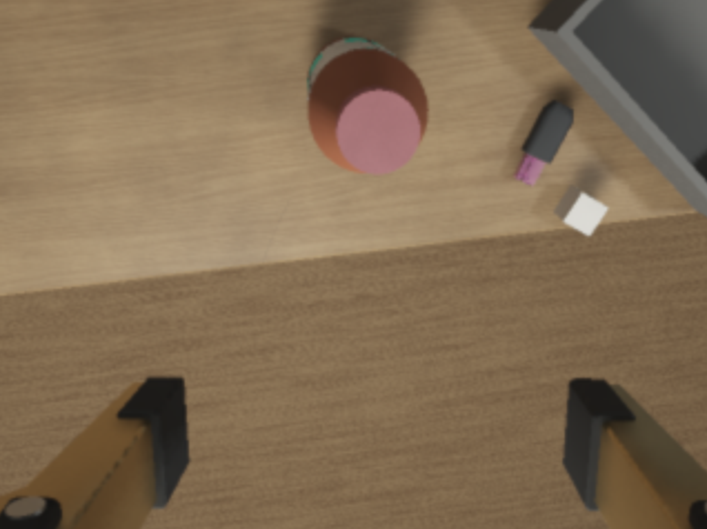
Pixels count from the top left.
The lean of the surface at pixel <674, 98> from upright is 90 deg.
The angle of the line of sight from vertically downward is 21 deg.
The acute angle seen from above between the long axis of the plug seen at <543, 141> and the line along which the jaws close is 66 deg.
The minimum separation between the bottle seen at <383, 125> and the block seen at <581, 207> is 11cm.
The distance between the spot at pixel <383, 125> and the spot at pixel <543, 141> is 17cm.
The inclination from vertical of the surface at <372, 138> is 90 deg.
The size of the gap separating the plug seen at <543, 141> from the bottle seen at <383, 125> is 8cm.
